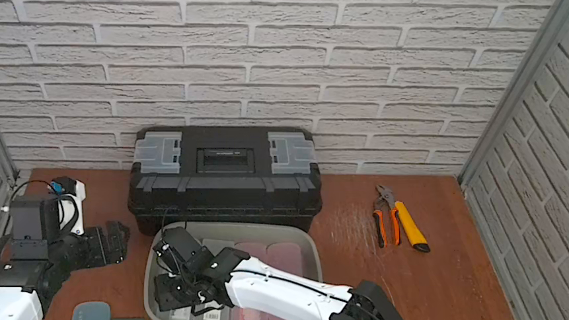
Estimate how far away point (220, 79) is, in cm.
106.3
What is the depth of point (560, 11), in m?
0.908
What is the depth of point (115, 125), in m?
1.155
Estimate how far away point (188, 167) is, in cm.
99.6
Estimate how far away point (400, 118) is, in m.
1.141
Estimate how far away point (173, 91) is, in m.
1.085
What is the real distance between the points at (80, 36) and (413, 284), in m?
0.870
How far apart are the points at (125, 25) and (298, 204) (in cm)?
50.7
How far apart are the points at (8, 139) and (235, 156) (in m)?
0.582
